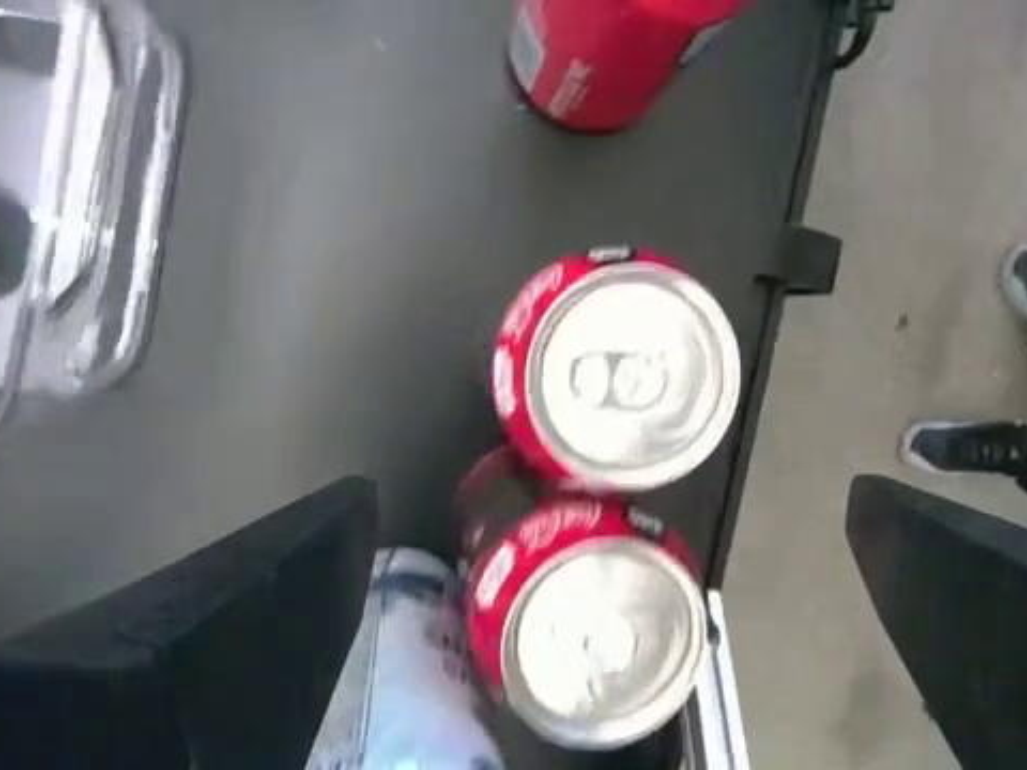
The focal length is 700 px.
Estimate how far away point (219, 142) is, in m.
0.26
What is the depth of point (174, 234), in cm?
25.7
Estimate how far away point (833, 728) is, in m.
1.21
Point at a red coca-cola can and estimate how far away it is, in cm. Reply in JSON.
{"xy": [617, 364], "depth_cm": 16.9}
